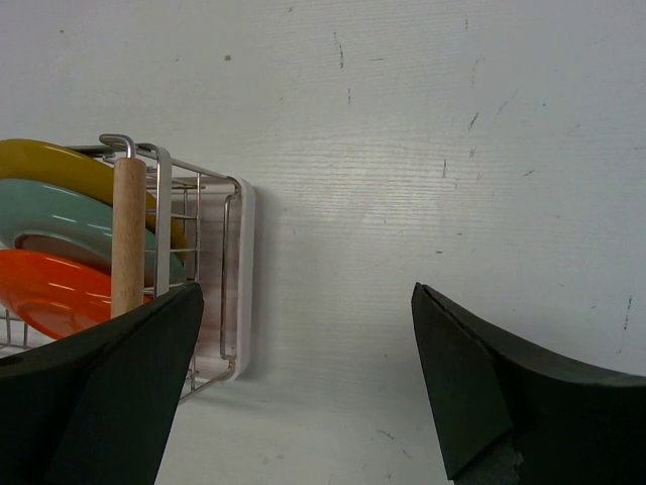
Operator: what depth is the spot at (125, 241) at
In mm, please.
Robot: Depth: 193 mm.
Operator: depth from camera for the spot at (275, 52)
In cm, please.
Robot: I'd say 36 cm.
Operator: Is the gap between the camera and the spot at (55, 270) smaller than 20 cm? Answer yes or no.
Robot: no
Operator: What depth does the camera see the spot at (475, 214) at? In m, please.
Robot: Depth: 0.32 m.
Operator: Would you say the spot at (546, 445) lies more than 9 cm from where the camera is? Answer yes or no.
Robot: no
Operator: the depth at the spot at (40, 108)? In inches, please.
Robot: I'd estimate 17 in.
